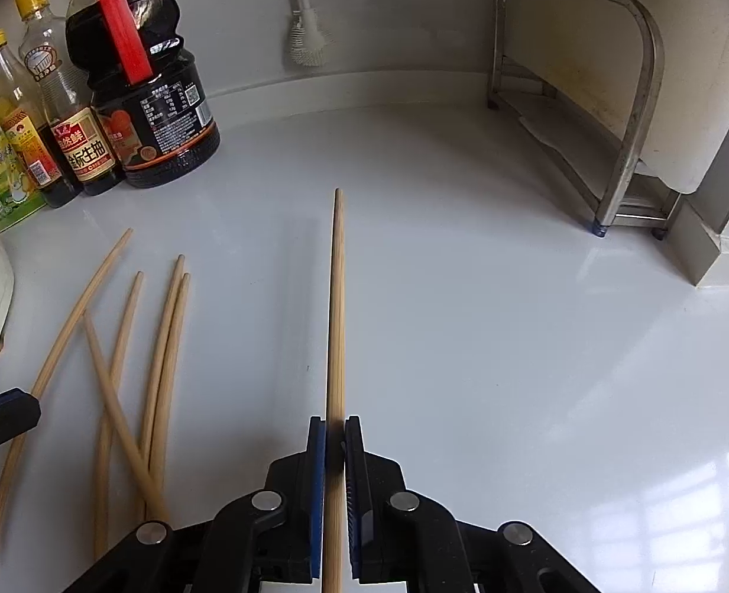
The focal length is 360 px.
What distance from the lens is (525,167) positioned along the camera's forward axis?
26.7 cm

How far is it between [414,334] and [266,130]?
27.0cm

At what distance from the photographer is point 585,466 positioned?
127 millimetres

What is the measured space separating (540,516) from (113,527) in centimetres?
19.1

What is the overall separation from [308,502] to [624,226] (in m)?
0.281

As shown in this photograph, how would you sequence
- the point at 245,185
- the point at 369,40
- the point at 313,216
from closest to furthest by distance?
the point at 313,216 → the point at 245,185 → the point at 369,40

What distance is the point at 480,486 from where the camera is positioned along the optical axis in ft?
0.416

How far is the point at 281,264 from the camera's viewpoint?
0.679 feet

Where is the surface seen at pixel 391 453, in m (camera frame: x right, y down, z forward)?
(0.012, 0.063, 0.138)

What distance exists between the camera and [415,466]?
0.440ft

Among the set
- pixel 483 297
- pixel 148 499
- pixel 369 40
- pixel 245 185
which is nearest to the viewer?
pixel 148 499

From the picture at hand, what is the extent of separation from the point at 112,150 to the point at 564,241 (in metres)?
0.403

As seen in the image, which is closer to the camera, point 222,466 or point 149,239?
point 222,466

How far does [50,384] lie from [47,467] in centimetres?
5.7

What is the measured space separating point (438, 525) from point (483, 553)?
0.014 metres

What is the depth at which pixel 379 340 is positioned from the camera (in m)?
0.172

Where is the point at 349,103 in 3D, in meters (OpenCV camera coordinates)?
(-0.011, -0.205, 0.346)

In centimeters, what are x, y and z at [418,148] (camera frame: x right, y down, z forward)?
(4.7, -12.5, 28.5)

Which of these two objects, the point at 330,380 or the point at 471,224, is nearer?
the point at 330,380

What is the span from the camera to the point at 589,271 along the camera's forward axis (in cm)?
19.6

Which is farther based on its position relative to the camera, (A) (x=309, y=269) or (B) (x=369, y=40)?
(B) (x=369, y=40)

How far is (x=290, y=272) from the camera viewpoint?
0.202m

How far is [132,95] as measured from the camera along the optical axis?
214 millimetres
